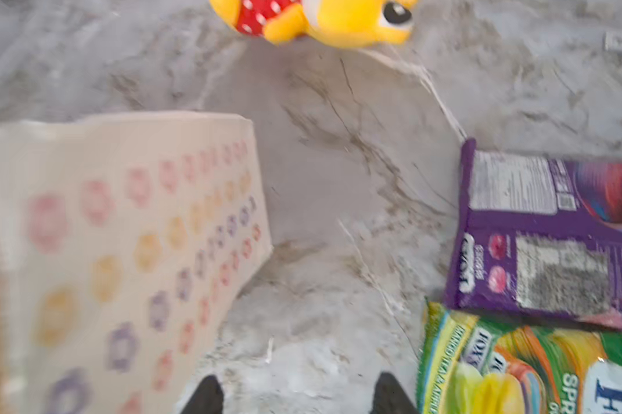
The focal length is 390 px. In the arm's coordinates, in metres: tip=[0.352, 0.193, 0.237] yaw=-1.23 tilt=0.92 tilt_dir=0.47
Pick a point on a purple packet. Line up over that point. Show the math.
Purple packet: at (558, 250)
Going straight down, the gripper lands at: (346, 378)
Offset right in the picture ≈ 0.163 m
Offset up in the picture ≈ 0.079 m
Picture right, in the arm's axes = (cos(yaw), sin(yaw)) = (cos(-1.23), sin(-1.23)) = (0.334, -0.942)
Picture up, in the arm's axes = (-sin(yaw), cos(yaw)) = (0.942, 0.334)
Move = offset right * picture right + offset up * picture up = 0.163 * (0.334, -0.942) + 0.079 * (0.942, 0.334) = (0.129, -0.127) m
Goal = tip + move = (0.352, 0.193) + (0.129, -0.127) = (0.481, 0.066) m
Distance to move = sqrt(0.129^2 + (-0.127)^2) = 0.181 m
Lined up already (within 0.02 m)? 0.181 >= 0.02, so no
